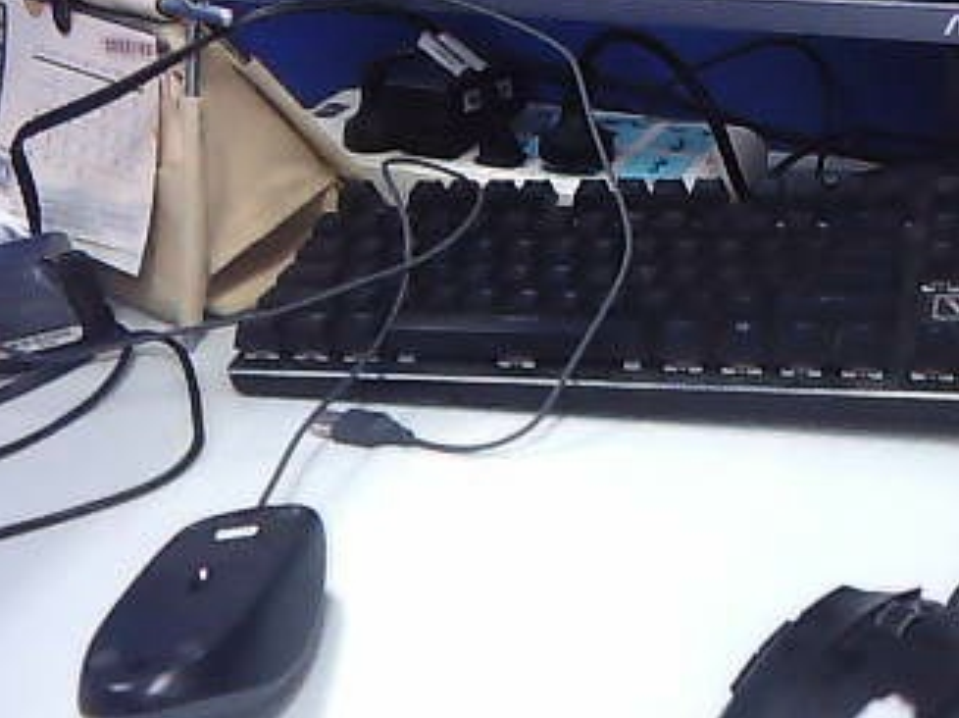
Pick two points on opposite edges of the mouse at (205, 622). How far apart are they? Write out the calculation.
Physical size ≈ 6.5 cm
Opposite edges: (104, 622), (322, 622)
Size in pixels = 322 − 104 = 218 px
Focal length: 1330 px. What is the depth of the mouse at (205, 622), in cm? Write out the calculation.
Depth = focal length × physical size ÷ size in pixels = 1330 × 6.5 ÷ 218 = 39.7 cm
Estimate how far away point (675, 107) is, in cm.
72.9
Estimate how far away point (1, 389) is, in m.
0.60
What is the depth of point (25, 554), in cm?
50.5
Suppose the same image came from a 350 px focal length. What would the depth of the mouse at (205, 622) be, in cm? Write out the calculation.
Depth = focal length × physical size ÷ size in pixels = 350 × 6.5 ÷ 218 = 10.4 cm
